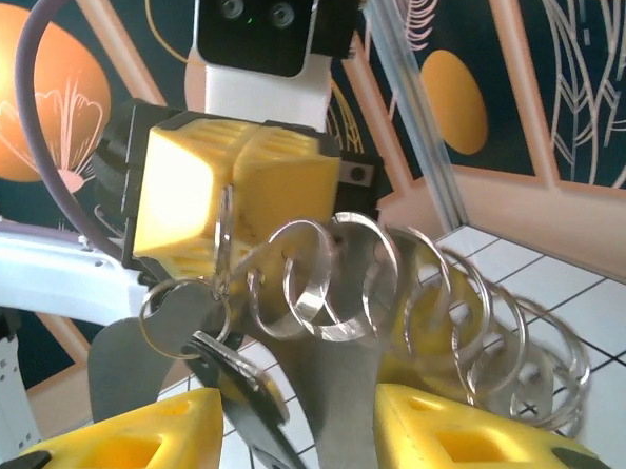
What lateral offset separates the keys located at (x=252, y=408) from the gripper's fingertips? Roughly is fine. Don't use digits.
left: one centimetre
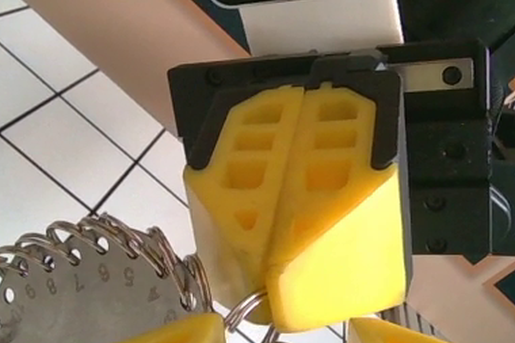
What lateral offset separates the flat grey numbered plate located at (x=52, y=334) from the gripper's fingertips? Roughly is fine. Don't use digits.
left: six centimetres
